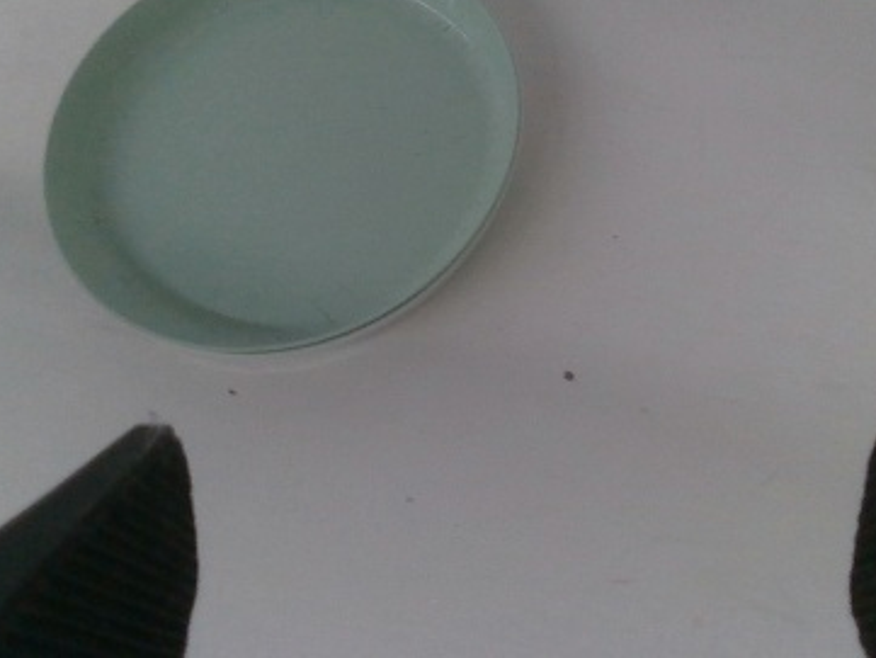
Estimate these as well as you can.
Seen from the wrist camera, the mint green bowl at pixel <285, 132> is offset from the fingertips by 8.1 cm to the left.
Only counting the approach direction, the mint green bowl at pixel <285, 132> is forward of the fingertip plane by 32.6 cm.
